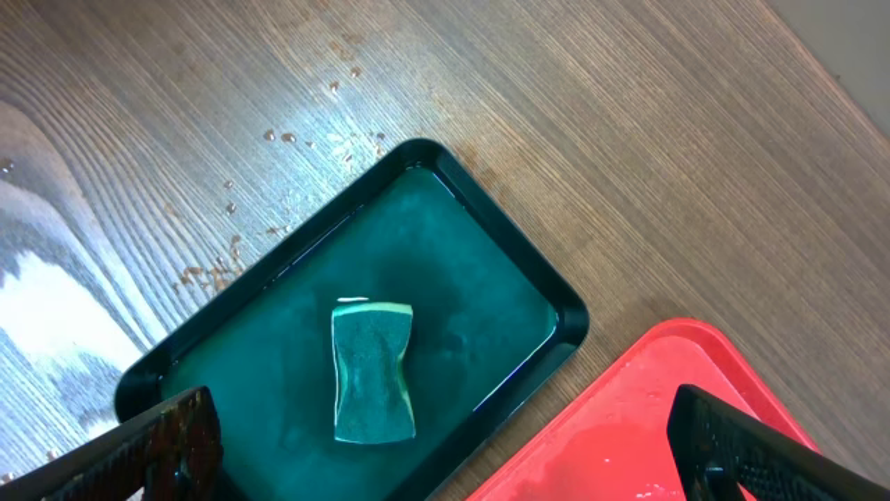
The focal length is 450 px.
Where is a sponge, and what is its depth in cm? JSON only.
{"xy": [369, 324], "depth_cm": 30.0}
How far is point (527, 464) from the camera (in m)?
0.33
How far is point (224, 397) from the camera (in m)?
0.31
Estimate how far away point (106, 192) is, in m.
0.33
